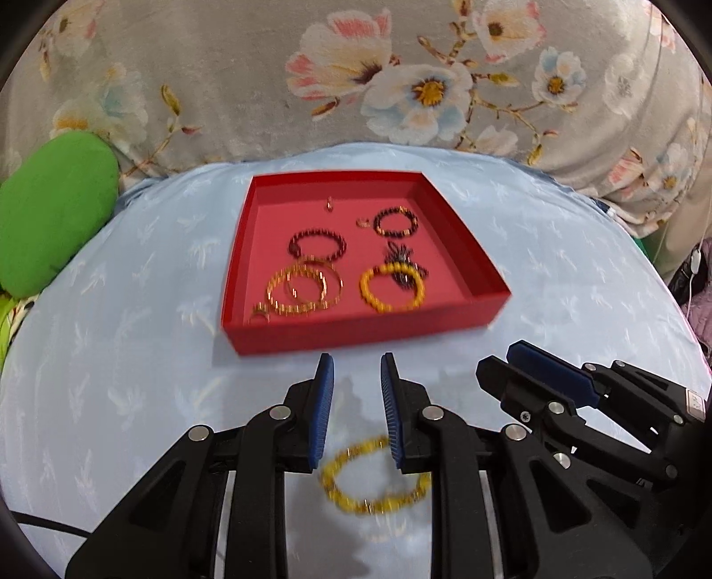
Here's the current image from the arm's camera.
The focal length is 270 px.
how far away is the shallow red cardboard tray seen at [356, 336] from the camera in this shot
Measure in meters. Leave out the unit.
0.212
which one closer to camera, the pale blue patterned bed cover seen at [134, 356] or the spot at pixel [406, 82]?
pale blue patterned bed cover seen at [134, 356]
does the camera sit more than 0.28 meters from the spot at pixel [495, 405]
No.
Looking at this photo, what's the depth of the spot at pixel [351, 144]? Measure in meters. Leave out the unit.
0.489
